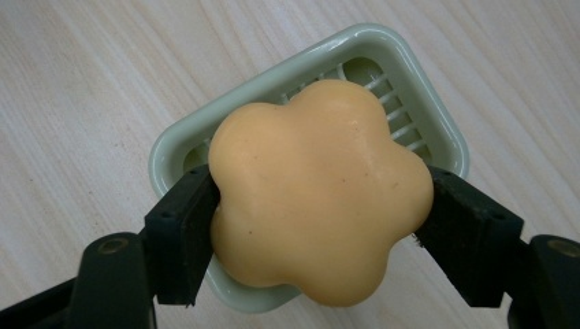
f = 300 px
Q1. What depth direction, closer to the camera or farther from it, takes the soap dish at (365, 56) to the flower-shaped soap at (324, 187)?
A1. closer

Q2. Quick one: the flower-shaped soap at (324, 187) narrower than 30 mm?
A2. no

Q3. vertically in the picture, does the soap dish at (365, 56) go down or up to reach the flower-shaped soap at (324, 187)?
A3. down

